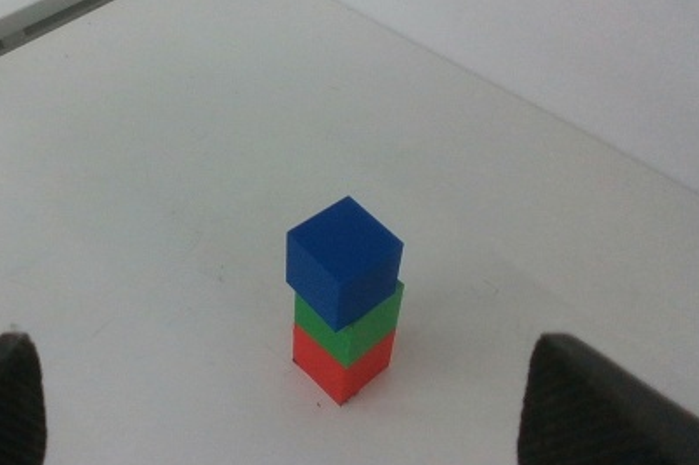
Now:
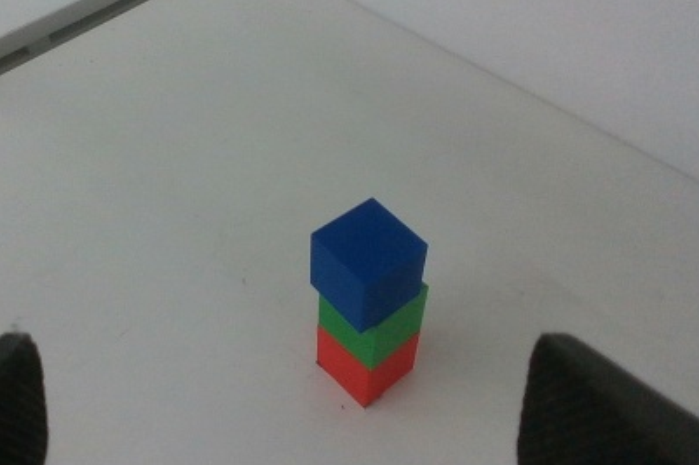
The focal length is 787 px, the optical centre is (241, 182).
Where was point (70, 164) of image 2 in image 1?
[45, 160]
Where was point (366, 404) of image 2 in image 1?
[342, 402]
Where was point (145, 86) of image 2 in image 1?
[122, 81]
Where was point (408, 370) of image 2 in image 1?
[384, 367]
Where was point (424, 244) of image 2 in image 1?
[400, 243]
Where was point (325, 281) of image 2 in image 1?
[300, 279]
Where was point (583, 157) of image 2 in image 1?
[558, 155]
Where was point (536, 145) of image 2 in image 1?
[511, 143]
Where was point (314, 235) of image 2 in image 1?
[290, 233]
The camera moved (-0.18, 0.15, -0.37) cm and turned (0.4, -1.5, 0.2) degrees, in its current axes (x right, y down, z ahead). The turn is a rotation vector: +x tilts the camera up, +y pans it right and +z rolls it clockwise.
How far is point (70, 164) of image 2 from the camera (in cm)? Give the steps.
Match in image 1: (45, 160)
Lens distortion: small
Without the rotation = (45, 160) rotated by (-0.4, 1.5, -0.2) degrees = (67, 166)
Shift in x = 67 - 70 = -3 px, too small to triangulate
Depth ~ 73.3 cm
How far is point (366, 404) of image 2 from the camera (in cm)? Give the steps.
Match in image 1: (342, 402)
Lens distortion: small
Without the rotation = (342, 402) rotated by (-0.4, 1.5, -0.2) degrees = (364, 408)
Shift in y = 408 - 404 = 4 px, too small to triangulate
Depth ~ 55.7 cm
